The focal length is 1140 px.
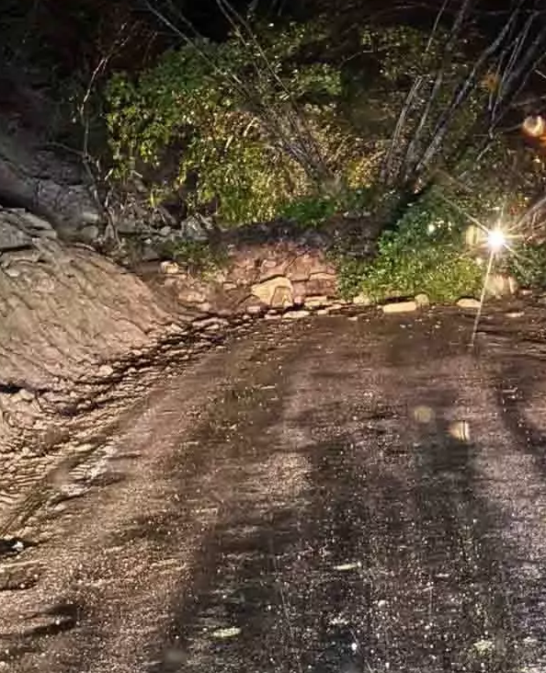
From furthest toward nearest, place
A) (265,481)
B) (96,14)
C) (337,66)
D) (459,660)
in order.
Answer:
(96,14) > (337,66) > (265,481) > (459,660)

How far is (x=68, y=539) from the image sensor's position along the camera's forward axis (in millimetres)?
6600

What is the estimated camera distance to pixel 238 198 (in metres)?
16.2

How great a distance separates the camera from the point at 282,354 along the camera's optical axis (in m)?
11.3

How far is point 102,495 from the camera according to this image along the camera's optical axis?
24.1ft

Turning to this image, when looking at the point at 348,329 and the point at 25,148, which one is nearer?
the point at 348,329

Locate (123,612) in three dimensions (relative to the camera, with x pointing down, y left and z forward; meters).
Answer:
(1.33, 0.72, 5.52)

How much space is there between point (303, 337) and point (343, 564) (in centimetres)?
629

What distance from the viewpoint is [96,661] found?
505cm

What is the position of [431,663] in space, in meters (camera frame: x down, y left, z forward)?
(1.38, -0.67, 4.74)

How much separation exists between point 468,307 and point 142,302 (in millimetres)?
3773

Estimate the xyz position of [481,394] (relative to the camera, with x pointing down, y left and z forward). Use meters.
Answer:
(0.47, -1.69, 9.17)

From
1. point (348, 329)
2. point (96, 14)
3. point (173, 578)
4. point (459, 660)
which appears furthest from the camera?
point (96, 14)

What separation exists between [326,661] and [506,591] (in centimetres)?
104

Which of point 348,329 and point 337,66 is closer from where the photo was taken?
point 348,329

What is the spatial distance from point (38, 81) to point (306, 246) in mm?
9473

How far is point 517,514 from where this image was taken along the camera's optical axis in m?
6.37

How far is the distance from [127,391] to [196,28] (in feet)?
28.8

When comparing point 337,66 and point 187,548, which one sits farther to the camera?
point 337,66

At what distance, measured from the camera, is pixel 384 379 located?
993 cm

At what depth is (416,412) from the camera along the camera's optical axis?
876 centimetres

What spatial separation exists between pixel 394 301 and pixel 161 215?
4.84 metres

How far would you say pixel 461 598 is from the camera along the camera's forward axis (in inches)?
210
